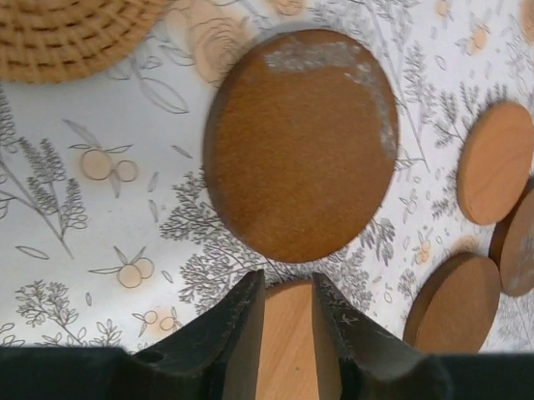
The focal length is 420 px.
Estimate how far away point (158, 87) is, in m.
0.158
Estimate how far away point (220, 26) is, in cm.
16.4
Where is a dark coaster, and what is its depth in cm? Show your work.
Position in the image: (300, 144)
Endpoints: (301, 30), (301, 262)
Apparent size = 262 - 30 = 232 px
Physical size ~ 10.6 cm
Distance from the camera = focal length * physical size / apparent size = 420 * 10.6 / 232 = 19.2 cm
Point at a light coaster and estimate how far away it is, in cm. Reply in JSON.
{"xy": [285, 347], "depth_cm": 22.6}
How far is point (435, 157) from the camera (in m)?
0.266
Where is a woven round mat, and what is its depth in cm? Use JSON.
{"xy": [24, 28], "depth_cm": 12.5}
